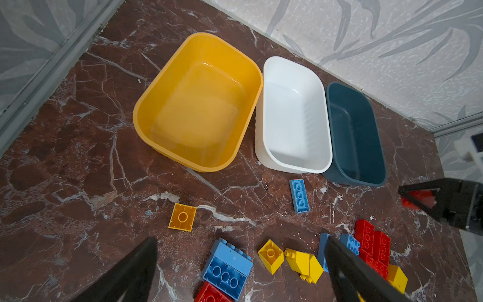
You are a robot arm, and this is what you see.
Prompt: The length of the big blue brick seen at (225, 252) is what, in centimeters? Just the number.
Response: 6.8

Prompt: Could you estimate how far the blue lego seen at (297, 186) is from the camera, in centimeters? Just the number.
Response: 37.1

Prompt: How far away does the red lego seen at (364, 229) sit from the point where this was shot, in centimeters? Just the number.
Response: 38.8

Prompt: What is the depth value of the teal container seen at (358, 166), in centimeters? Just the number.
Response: 45.8

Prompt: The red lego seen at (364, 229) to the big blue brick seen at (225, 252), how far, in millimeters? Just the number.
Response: 335

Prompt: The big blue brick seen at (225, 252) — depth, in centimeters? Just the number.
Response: 26.0

